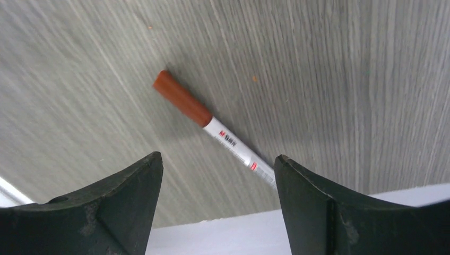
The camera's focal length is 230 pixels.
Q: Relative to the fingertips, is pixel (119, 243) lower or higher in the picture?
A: In the picture, pixel (119, 243) appears lower than the fingertips.
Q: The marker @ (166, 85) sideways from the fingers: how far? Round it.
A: Roughly 1 in to the left.
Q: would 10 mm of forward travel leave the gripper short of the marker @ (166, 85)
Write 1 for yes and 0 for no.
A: 1
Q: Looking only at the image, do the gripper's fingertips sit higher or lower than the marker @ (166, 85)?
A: In the image, the gripper's fingertips appear lower than the marker @ (166, 85).
